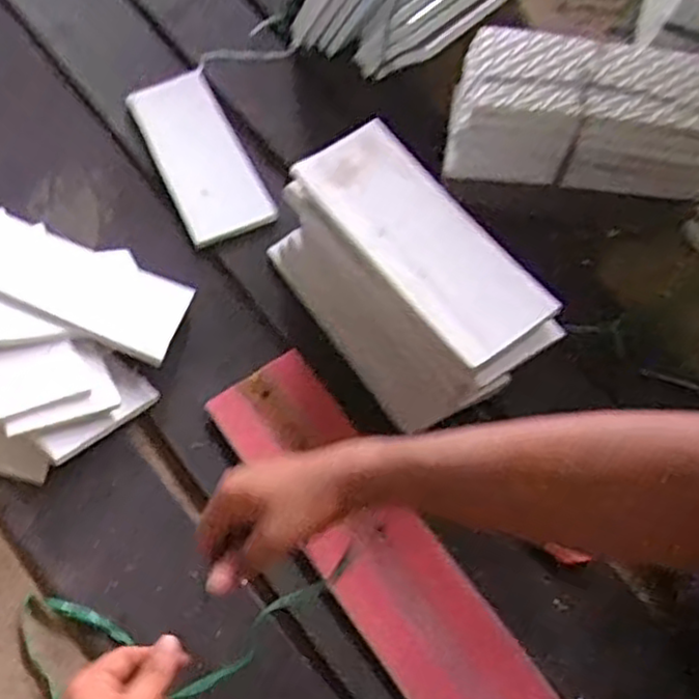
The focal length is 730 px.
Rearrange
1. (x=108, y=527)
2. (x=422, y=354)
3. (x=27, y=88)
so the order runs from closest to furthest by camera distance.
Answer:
(x=108, y=527) < (x=422, y=354) < (x=27, y=88)

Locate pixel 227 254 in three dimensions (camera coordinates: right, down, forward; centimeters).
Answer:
(-15.9, -10.9, 95.0)

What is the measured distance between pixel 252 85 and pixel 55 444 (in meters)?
0.557

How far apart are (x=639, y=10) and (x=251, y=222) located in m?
0.618

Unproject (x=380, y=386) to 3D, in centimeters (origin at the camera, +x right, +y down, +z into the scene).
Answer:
(2.9, 5.0, 86.1)

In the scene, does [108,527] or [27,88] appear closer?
[108,527]

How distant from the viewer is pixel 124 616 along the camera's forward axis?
69.0cm

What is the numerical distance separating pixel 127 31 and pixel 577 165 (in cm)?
62.6

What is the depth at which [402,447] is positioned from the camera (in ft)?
1.646

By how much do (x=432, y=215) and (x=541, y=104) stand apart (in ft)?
0.696

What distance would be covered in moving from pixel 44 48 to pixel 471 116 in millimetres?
578

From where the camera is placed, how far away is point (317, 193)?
791 millimetres

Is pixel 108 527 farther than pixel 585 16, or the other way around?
pixel 585 16

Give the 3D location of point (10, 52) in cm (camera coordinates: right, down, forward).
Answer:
(-47.3, -39.5, 105.8)

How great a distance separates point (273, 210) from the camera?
3.052ft

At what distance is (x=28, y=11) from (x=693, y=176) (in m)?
0.882

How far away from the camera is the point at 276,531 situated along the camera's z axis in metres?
0.507

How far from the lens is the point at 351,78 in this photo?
108.3cm

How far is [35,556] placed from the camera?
0.709m

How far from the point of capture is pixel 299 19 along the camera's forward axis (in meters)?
1.117

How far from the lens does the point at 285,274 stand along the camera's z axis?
0.908 metres

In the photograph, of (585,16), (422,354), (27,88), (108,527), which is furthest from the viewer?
(585,16)
